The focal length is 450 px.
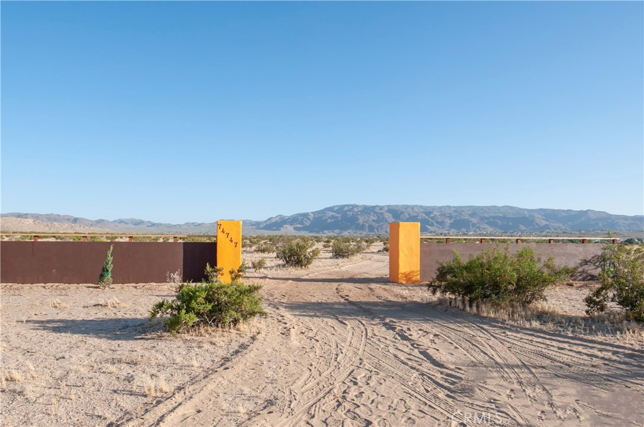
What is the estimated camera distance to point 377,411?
5191mm

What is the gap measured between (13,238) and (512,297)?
47864 millimetres

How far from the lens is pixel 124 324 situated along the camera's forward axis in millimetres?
9375

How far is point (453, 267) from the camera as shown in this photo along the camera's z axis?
39.1ft

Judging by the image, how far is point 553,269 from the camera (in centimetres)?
1143

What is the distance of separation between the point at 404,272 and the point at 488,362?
31.5 ft

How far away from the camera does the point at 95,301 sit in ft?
40.6

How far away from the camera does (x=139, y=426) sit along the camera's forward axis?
4.70 metres

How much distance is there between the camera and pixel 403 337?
8586 mm

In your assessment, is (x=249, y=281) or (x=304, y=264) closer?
(x=249, y=281)

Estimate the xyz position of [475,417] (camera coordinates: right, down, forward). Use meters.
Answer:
(1.69, 2.26, 5.01)

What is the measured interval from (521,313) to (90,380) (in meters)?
8.80

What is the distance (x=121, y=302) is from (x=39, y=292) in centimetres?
407

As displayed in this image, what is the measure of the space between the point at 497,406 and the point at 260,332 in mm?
4710

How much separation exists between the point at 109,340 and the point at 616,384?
7.95 metres

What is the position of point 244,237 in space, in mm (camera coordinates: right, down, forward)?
(-9476, 2901, 55875)

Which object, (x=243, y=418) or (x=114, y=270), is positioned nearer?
(x=243, y=418)

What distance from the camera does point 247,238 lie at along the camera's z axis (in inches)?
2141

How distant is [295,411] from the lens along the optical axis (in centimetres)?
516

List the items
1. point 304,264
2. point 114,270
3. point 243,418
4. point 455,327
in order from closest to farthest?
point 243,418
point 455,327
point 114,270
point 304,264

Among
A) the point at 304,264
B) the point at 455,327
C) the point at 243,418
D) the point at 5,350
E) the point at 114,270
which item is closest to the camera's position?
the point at 243,418

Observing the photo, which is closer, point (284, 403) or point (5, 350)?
point (284, 403)

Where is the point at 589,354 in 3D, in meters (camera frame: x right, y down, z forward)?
(4.34, 2.29, 7.36)
